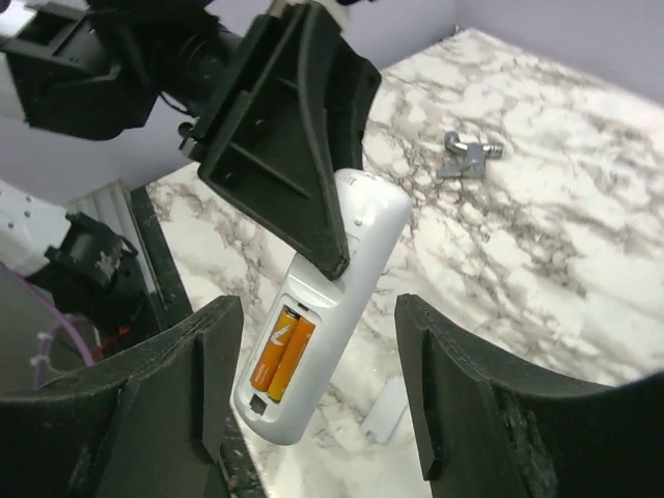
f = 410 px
- Is the small orange-copper cylindrical battery near (275, 348) positioned to the left or right of the gripper in this frame?
a. right b. left
- b. left
- How far forward until the jaws are level with the small orange-copper cylindrical battery near (275, 348) (cm)?
- 1.1 cm.
